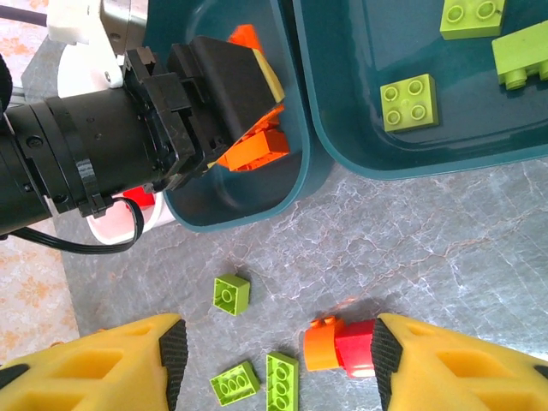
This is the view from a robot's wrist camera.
> Splitting the picture with one vertical line so the lime brick at (467, 19) and the red lego at (353, 342) land on different sides, which side gets the red lego at (353, 342): left or right?
Left.
> Sliding a ruler held flat across the picture from its top edge downward, which of the green brick at (409, 102) or the red lego at (353, 342) does the ruler reach first?
The green brick.
> If a marble started at the green brick at (409, 102) and rolled straight toward the right edge of the photo, would it cross the photo's centre line?
No.
> If a divider were set up midway between the red lego at (353, 342) and the lime brick at (467, 19), which compartment would the red lego at (353, 342) end up in, from the camera's view: right or left?
Left.
> For the green brick at (409, 102) to switch to the other side of the gripper, must it move left or right in the camera's view?
Left.
